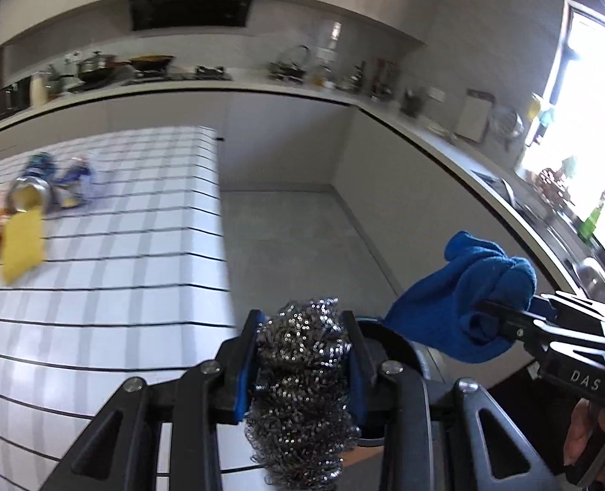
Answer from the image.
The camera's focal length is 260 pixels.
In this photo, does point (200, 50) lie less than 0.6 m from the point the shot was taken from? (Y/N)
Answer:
N
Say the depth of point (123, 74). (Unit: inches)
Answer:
about 50.3 in
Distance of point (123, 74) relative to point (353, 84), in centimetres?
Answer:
about 179.6 cm
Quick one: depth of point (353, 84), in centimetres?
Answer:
about 176.3 cm
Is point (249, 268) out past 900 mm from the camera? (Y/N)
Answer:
Y
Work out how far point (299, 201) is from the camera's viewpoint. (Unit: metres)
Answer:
about 1.920 m
